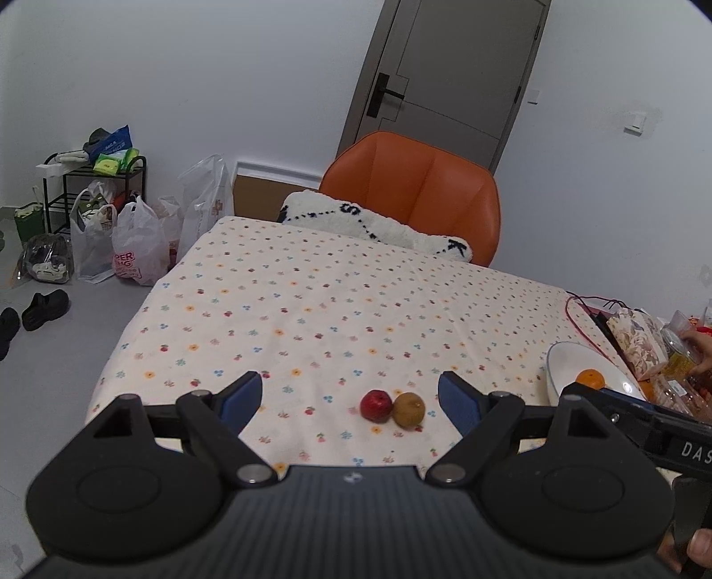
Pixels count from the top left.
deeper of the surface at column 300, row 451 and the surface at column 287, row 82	The surface at column 287, row 82
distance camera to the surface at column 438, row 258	55.7 cm
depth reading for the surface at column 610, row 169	91.8 cm
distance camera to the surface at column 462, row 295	46.9 cm
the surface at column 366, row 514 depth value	4.8 cm
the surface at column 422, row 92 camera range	141.6 cm
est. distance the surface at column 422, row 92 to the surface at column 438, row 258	131.2 cm
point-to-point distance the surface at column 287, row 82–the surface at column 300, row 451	161.9 cm
